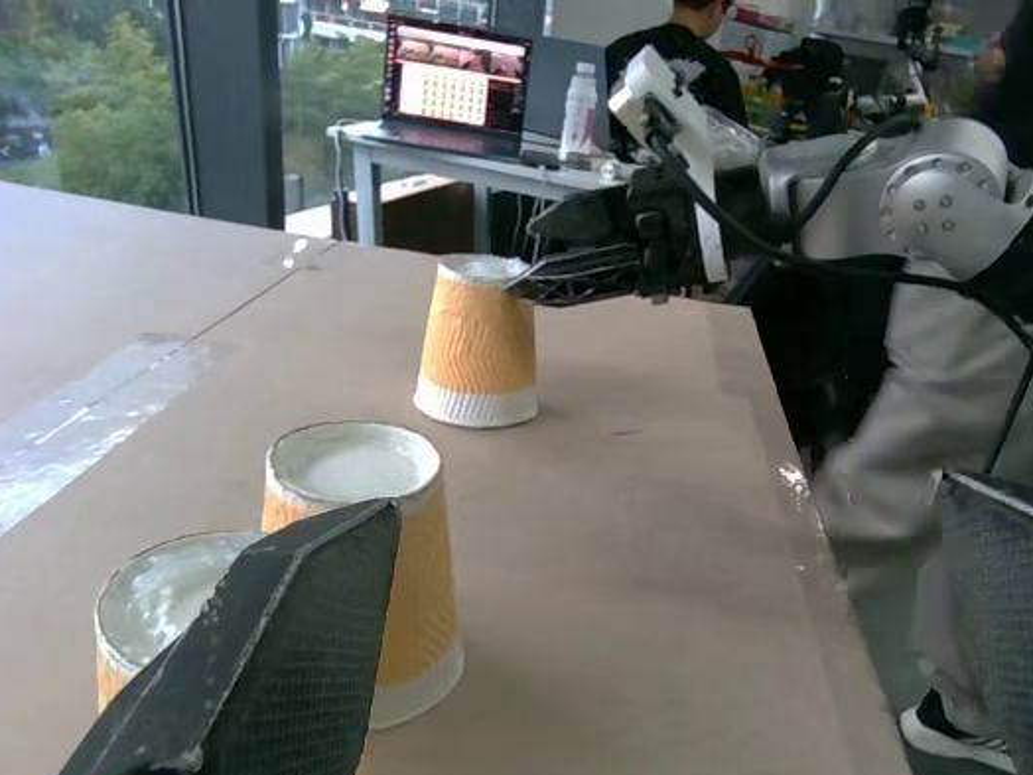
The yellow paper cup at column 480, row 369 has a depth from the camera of 43.2 cm.
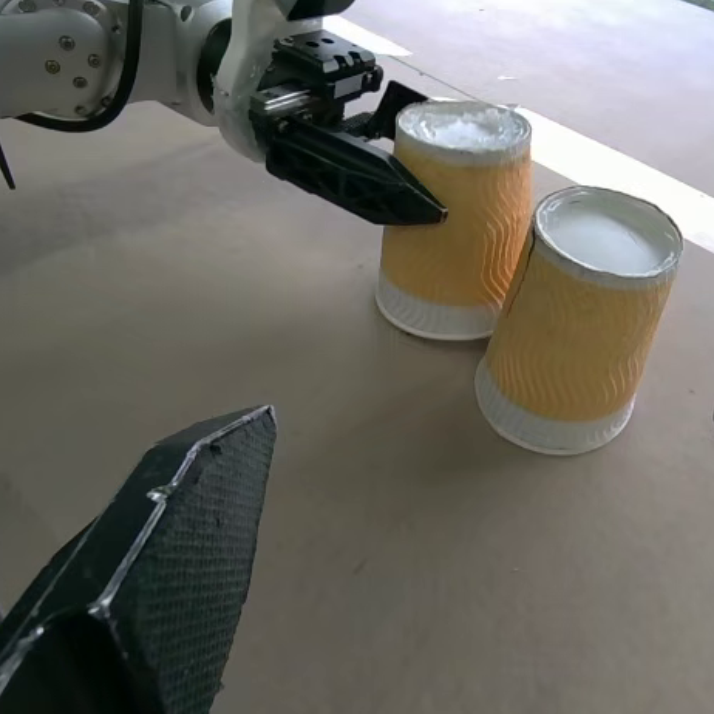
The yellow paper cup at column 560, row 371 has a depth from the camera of 22.5 cm.
